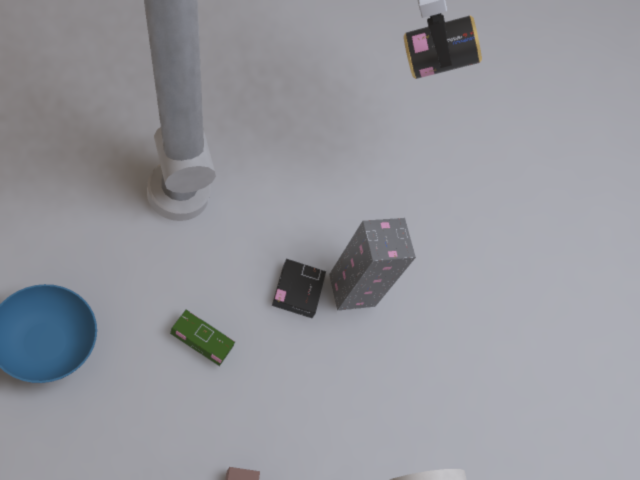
**Question:** How far would I have to move to get from the bowl near <45, 333> to the box near <299, 288> in a straight line?
**Answer:** about 0.42 meters

**Question:** Quick one: depth of the spot at pixel <628, 336>?
**Answer:** about 1.50 meters

**Question:** In this picture, how far from the camera is the spot at pixel <64, 337>?
**Answer:** about 1.23 meters

**Question:** What's the depth of the bowl near <45, 333> in this frame?
**Answer:** about 1.23 meters

